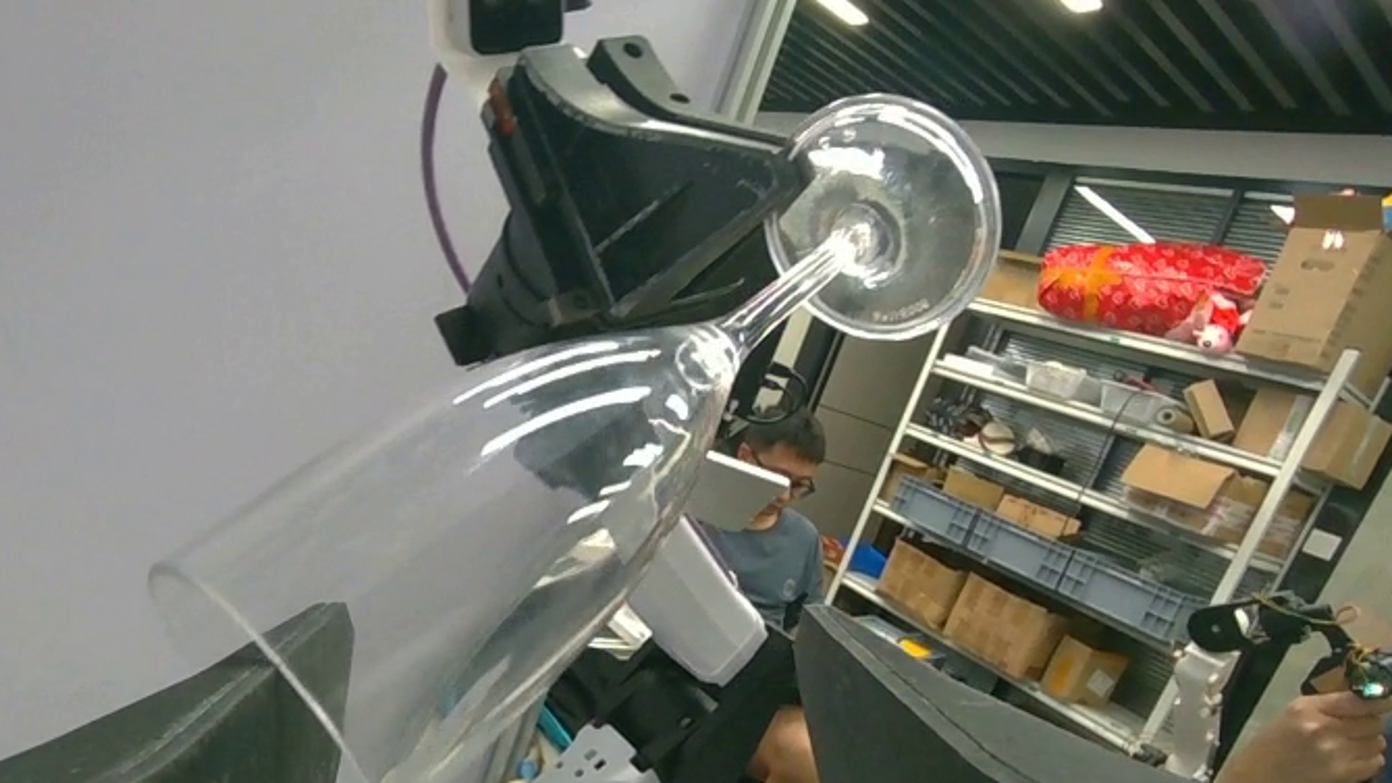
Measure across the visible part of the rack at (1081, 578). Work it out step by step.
Physical size ≈ 165.3 cm
Opposite edges: (909, 400), (1285, 572)
Size in the image = √((1285 - 909)² + (572 - 400)²) = 413 px
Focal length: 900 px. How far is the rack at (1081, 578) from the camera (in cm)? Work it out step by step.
Depth = focal length · physical size / size in the image = 900 · 165.3 / 413 = 360.2 cm
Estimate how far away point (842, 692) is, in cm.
12.3
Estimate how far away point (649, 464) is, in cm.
16.6
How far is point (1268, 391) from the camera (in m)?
3.197
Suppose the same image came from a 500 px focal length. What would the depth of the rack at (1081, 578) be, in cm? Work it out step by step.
Depth = focal length · physical size / size in the image = 500 · 165.3 / 413 = 200.1 cm
